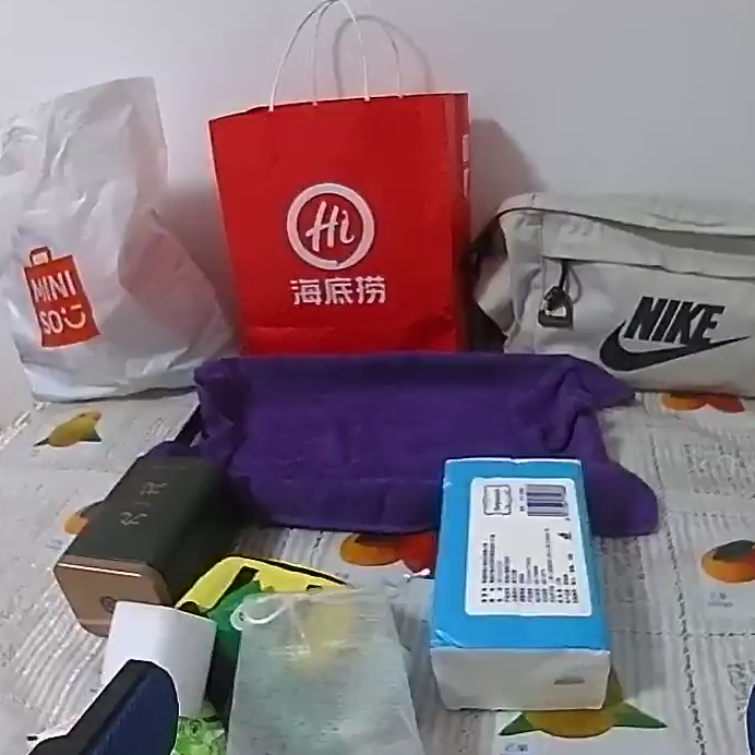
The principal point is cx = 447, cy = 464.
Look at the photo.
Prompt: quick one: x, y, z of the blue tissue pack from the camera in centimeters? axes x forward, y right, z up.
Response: (32.9, 2.7, -7.3)

